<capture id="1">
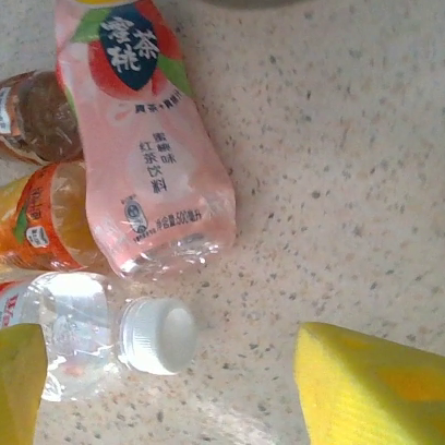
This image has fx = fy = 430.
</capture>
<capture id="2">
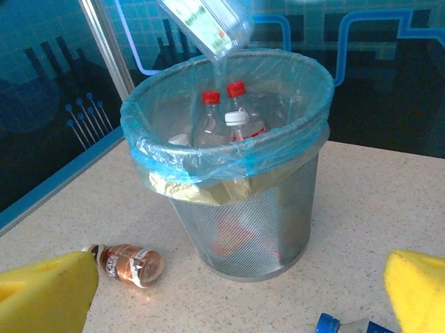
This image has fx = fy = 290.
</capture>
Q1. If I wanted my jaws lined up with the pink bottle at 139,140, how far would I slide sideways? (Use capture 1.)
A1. left 0.012 m

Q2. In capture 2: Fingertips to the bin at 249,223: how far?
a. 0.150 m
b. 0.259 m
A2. b. 0.259 m

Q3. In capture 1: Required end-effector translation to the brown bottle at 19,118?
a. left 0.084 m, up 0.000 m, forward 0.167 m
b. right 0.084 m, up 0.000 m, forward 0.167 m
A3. a. left 0.084 m, up 0.000 m, forward 0.167 m

